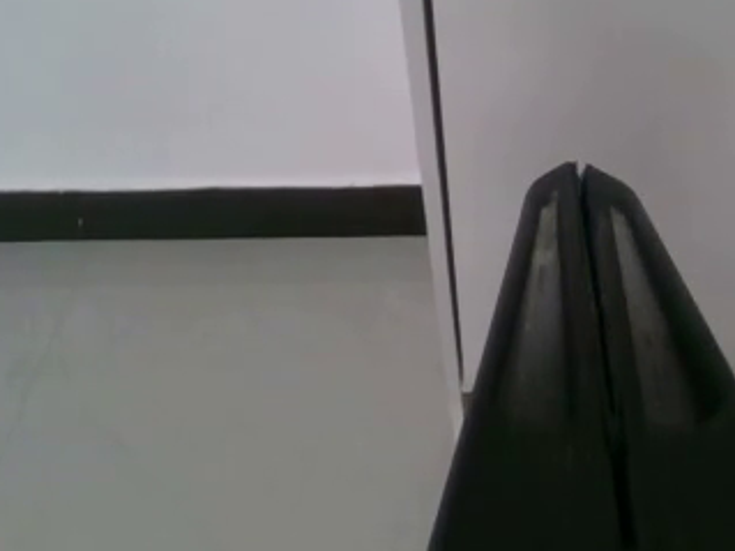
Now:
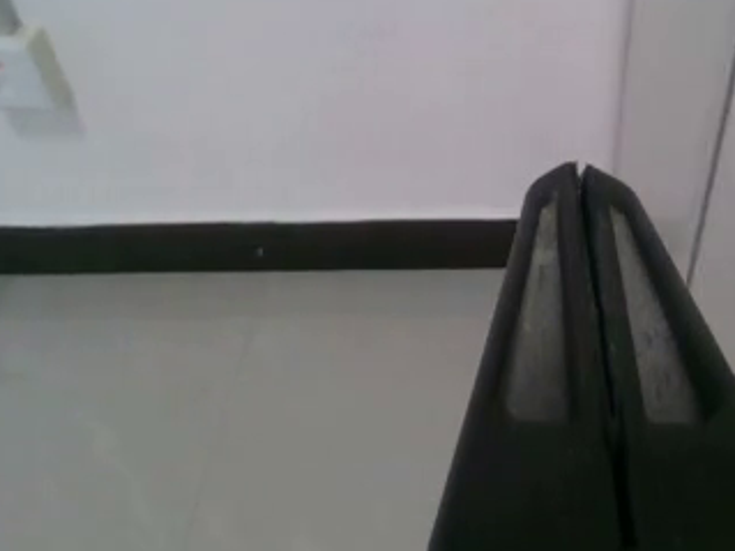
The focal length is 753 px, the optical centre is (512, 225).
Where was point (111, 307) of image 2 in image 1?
out of view
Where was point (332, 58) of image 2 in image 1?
[92, 13]
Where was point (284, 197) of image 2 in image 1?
[79, 164]
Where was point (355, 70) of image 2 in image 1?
[122, 26]
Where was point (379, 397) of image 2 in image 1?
[181, 387]
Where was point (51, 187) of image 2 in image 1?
out of view
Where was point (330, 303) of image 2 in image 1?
[144, 278]
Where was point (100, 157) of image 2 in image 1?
out of view
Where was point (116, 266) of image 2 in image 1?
out of view
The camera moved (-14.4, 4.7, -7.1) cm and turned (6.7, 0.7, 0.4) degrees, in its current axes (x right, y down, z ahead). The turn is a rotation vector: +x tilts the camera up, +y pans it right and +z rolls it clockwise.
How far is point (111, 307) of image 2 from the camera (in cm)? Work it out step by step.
In image 1: out of view, so can't triangulate
Depth by eye ≈ 65.5 cm
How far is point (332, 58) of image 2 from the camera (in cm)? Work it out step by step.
In image 1: (92, 13)
Lens distortion: small
Without the rotation = (92, 13) rotated by (-6.7, -0.7, -0.4) degrees = (90, 107)
Parallax in x = 90 - 332 = -242 px
Pixels from centre = 90 - 512 = -422 px
Depth = (focal length * move right - pixels from centre * move ahead) / parallax = (753 * (-14.4) - (-422) * (-7.1)) / (-242) = (-10843.2 - 2996.2) / (-242) = -13839.4 / (-242) = 57.2 cm
